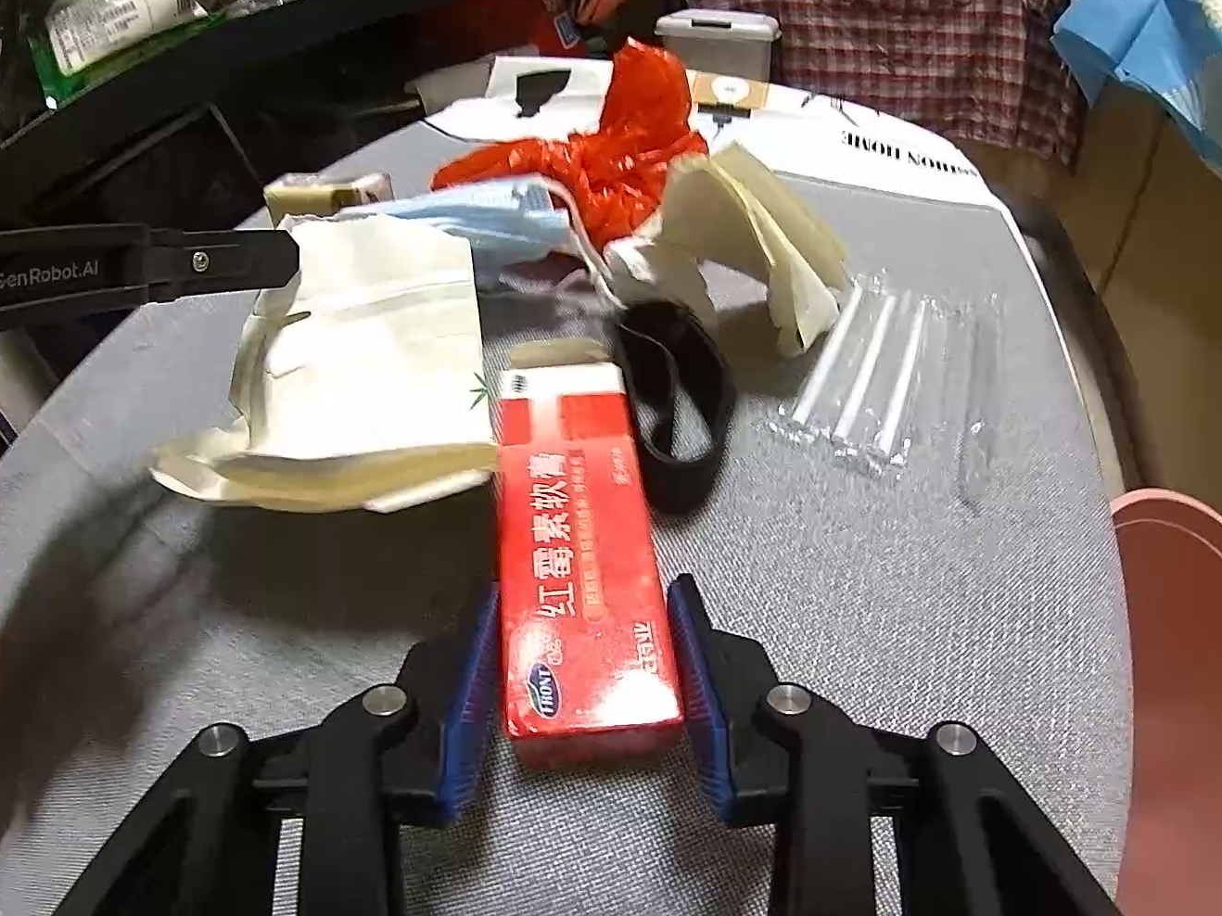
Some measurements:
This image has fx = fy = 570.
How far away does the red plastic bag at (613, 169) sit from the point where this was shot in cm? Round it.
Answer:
Approximately 21 centimetres.
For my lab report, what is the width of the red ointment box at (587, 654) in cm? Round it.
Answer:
It measures about 3 centimetres.
